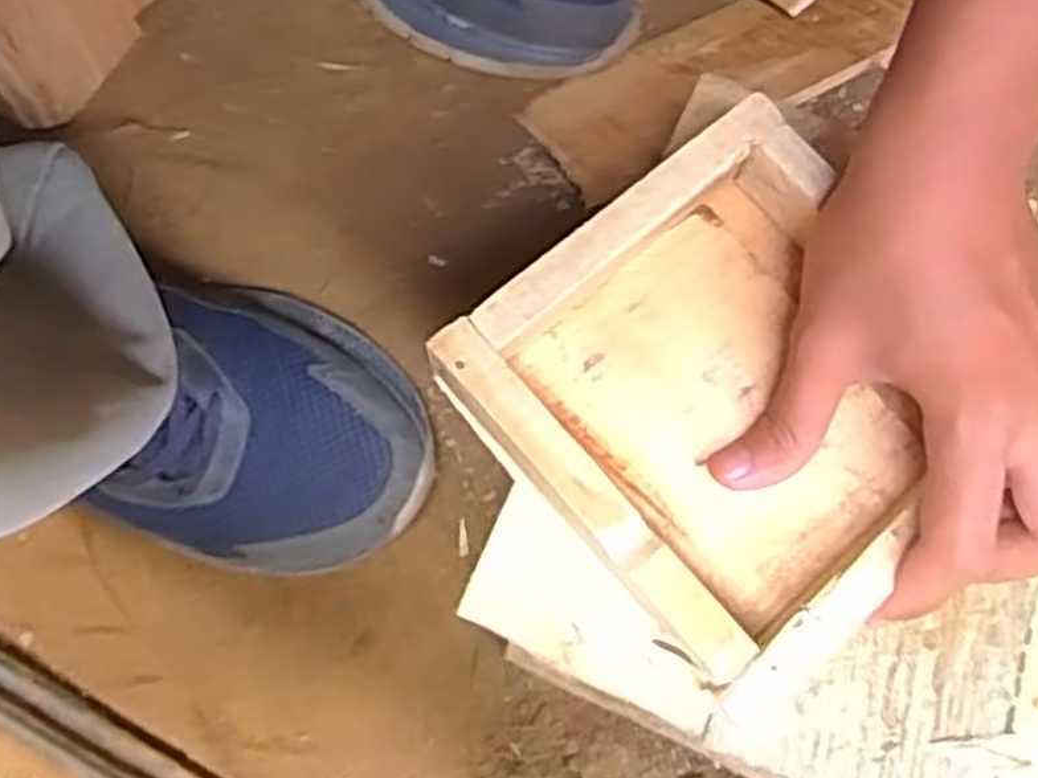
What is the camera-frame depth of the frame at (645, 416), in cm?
33.9
